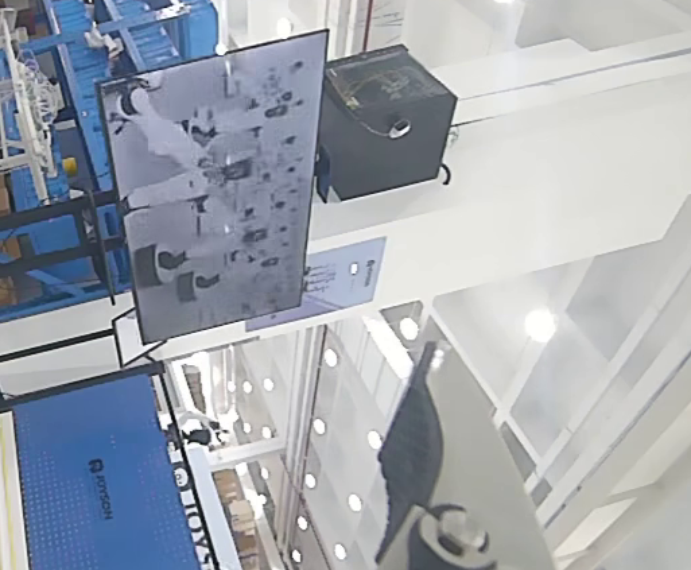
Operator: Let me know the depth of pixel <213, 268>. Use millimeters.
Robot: 2822 millimeters
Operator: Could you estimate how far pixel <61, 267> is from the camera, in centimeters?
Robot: 291.1 centimeters
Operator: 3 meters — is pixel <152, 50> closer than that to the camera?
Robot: nope
